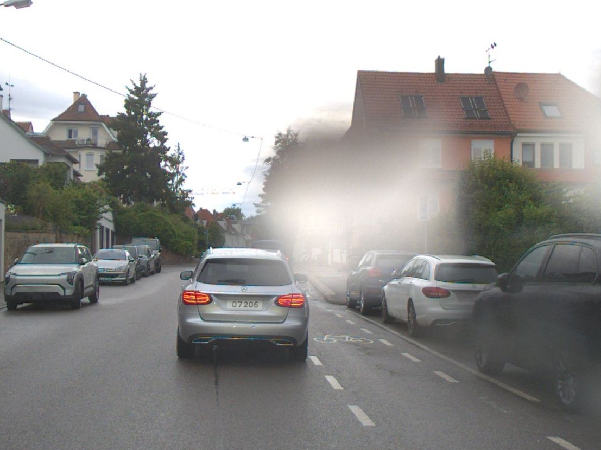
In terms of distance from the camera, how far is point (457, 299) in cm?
1520

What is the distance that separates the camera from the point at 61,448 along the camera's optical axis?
6.76 metres

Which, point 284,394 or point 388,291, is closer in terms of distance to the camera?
point 284,394

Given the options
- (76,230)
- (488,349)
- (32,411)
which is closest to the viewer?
(32,411)

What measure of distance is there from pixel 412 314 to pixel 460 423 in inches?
321

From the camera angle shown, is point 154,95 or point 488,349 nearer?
point 488,349

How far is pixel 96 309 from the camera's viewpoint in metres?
20.9

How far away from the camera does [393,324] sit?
59.2 ft

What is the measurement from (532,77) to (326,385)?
2150 inches

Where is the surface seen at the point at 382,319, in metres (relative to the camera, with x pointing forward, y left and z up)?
(19.73, -1.83, -2.01)

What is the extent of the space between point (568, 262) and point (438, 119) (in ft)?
160

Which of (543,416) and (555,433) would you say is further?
(543,416)

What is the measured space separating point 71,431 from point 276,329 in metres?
3.80

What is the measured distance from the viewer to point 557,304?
9.02 m

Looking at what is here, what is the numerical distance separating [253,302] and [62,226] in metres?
36.0

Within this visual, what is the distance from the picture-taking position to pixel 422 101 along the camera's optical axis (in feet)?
192

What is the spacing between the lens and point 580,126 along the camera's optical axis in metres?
57.0

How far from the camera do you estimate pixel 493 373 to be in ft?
36.8

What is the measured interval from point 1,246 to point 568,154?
3806cm

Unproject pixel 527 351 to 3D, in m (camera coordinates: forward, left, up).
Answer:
(10.01, -2.57, -1.36)

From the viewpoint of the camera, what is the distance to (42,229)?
132ft

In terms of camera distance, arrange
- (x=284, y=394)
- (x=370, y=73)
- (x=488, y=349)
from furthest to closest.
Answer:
(x=370, y=73) > (x=488, y=349) > (x=284, y=394)

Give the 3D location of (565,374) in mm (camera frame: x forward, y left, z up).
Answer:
(8999, -2682, -1447)
